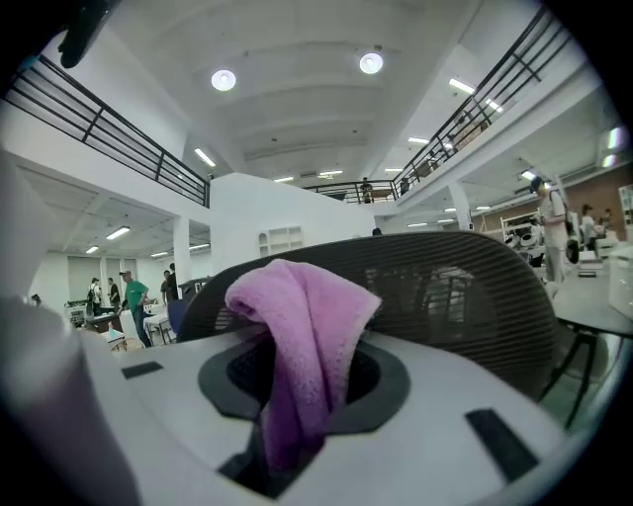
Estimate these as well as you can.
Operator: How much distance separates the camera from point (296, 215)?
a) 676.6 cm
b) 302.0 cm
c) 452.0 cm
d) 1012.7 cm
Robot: b
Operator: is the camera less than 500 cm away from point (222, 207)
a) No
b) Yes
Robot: b
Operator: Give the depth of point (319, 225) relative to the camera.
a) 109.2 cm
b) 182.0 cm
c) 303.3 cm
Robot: c
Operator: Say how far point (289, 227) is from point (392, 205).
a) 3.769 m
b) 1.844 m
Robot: a
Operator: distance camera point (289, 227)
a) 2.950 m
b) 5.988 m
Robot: a
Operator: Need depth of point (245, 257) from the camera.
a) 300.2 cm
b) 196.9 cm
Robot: a
